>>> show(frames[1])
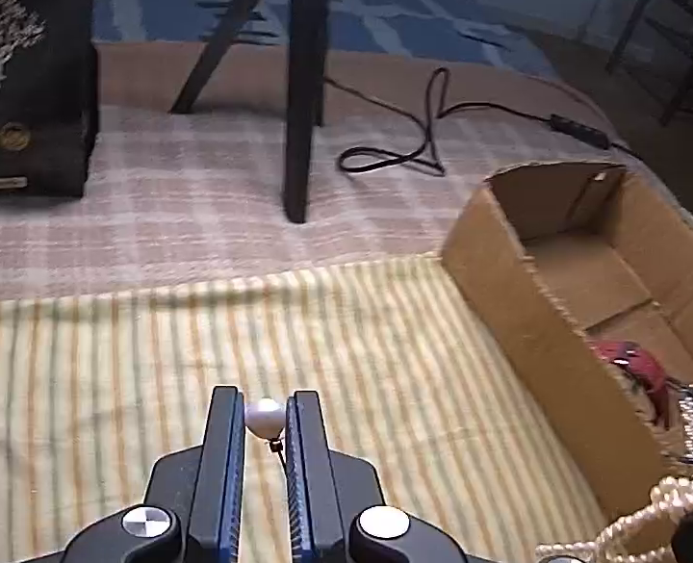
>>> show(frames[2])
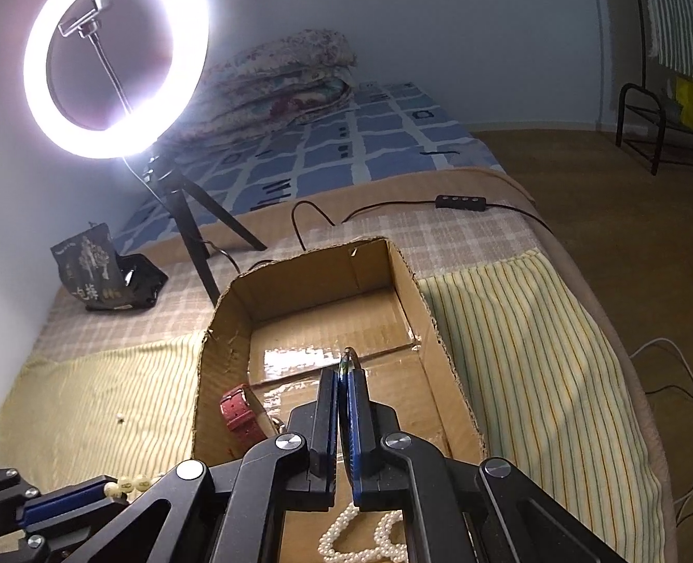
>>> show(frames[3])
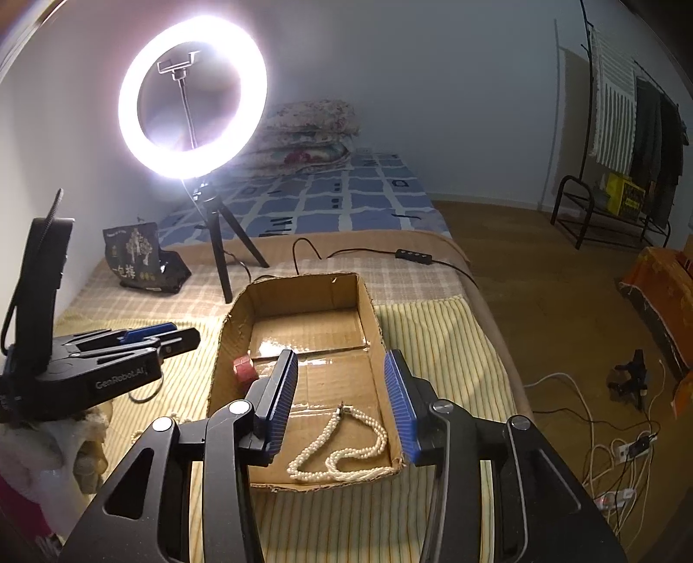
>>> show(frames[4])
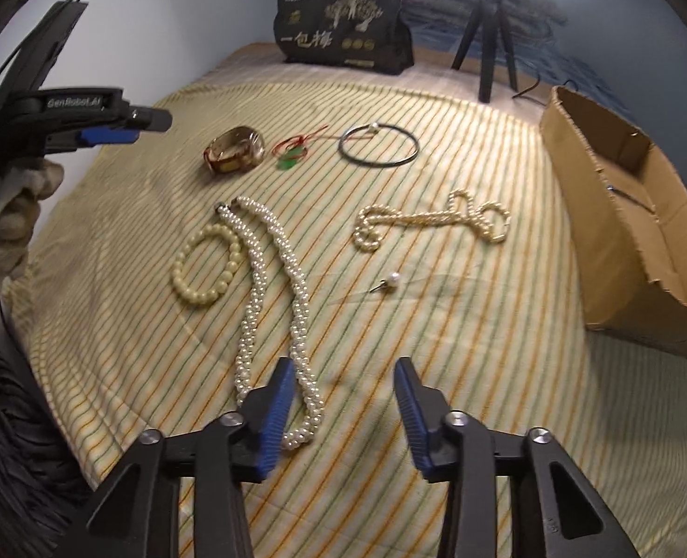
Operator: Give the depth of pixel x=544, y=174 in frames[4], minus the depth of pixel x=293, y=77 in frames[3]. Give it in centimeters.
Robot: -97.1 centimetres
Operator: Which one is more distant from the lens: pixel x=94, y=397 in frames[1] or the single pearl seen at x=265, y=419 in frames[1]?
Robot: pixel x=94, y=397 in frames[1]
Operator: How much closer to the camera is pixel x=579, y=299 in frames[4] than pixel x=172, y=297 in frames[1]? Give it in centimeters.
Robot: 13.4 centimetres
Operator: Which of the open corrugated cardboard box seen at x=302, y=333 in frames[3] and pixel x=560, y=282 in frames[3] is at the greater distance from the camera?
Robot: pixel x=560, y=282 in frames[3]
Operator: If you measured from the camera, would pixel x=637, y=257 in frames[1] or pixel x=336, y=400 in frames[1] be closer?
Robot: pixel x=336, y=400 in frames[1]
